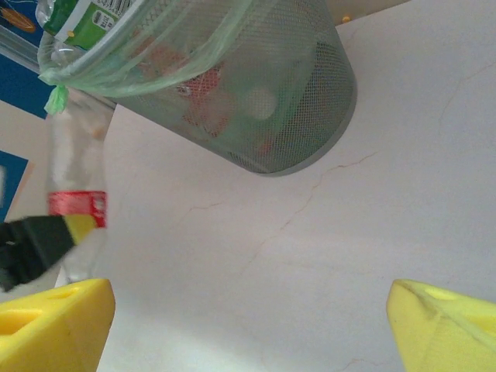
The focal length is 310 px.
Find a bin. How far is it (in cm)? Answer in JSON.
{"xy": [310, 116], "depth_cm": 32.1}
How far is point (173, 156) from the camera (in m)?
0.593
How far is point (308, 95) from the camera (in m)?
0.302
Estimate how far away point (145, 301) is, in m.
0.504
